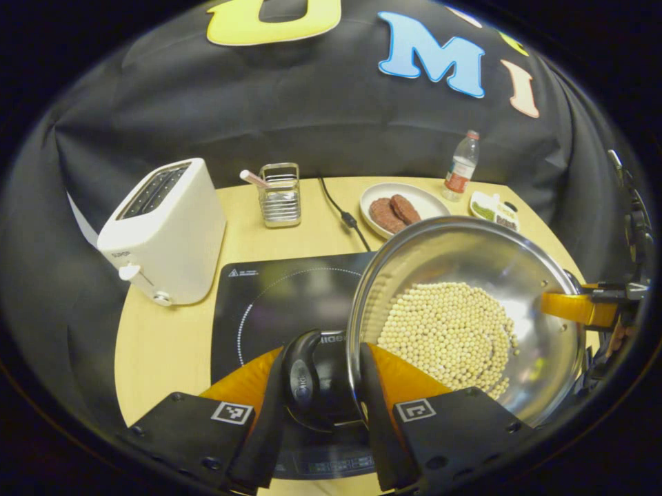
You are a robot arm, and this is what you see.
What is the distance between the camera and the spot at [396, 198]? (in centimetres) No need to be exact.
I'd say 24 centimetres.
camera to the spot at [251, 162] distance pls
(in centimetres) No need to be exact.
I'd estimate 27 centimetres.
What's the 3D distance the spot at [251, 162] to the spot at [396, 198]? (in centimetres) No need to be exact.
They're about 20 centimetres apart.
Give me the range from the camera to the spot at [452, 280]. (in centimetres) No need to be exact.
I'd estimate 19 centimetres.
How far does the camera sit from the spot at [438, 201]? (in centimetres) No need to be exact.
Looks like 25 centimetres.
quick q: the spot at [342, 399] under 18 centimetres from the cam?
yep
